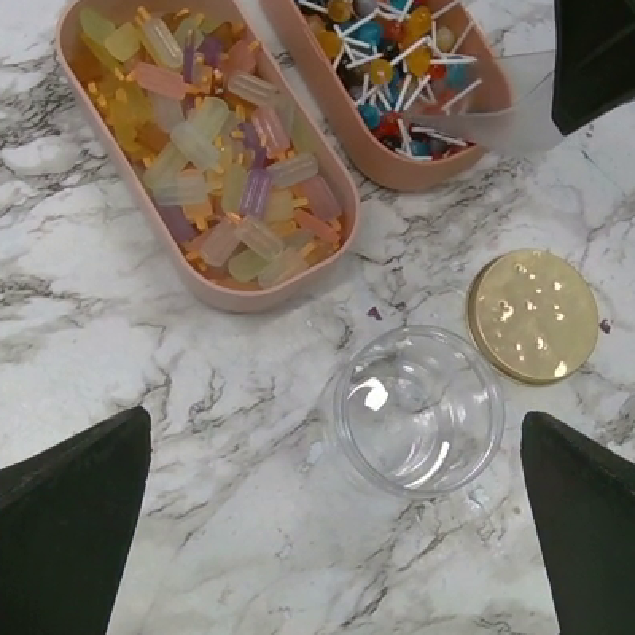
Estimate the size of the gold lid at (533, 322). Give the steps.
Actual span: about 8.4 cm
Edges: (533, 250), (533, 382)
Apparent span = 382 - 250 = 132 px
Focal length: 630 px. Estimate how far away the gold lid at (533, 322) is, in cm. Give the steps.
Depth = focal length * actual span / apparent span = 630 * 8.4 / 132 = 40.1 cm
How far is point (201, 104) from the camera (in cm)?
34.5
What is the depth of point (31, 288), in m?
0.326
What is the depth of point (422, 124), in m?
0.375
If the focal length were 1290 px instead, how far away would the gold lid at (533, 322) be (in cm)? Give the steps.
Depth = focal length * actual span / apparent span = 1290 * 8.4 / 132 = 82.1 cm
